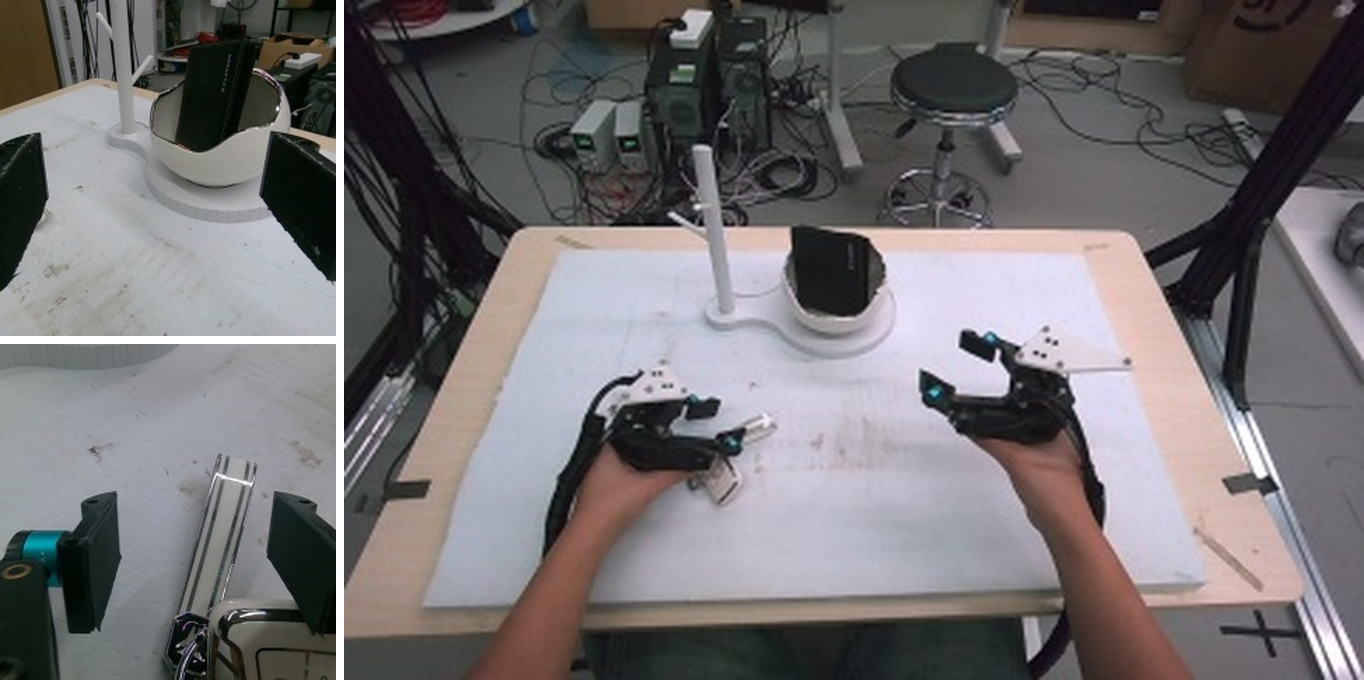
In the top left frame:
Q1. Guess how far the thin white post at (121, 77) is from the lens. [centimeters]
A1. The camera depth at the thin white post at (121, 77) is 38.1 cm.

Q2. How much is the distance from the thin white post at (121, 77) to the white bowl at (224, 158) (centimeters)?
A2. Taking depth into account, the thin white post at (121, 77) and the white bowl at (224, 158) are 19.1 cm apart.

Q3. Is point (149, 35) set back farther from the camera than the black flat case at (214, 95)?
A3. yes

